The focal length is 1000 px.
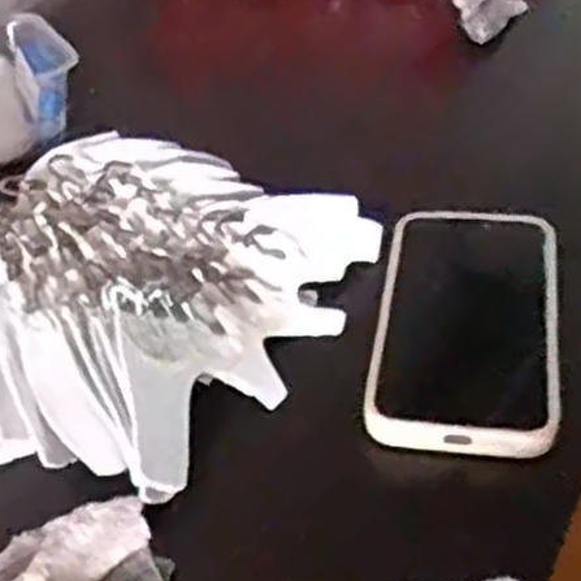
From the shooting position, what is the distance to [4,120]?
64.9cm

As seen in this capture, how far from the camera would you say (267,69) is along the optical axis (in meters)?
0.916

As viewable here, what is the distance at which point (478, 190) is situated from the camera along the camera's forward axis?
916 millimetres

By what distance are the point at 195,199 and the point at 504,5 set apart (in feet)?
1.117

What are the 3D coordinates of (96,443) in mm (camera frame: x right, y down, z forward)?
(-82, 65, 416)

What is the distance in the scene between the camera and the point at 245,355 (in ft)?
1.540

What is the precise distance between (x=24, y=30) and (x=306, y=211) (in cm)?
28.4

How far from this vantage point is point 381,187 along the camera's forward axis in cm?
95.2

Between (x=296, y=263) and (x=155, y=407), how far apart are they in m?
0.129

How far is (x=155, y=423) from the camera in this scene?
1.348ft

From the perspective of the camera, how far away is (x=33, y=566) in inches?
14.59

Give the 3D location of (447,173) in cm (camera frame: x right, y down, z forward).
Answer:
(14.1, -10.5, 91.1)

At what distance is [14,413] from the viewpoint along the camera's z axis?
0.422 meters

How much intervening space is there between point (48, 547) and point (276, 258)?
0.197 meters

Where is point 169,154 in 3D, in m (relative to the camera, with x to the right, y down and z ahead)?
(-0.067, -0.076, 0.553)

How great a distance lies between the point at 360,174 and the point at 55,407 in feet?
1.880

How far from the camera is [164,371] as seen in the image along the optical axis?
43.4cm

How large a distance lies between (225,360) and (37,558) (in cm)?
13.1
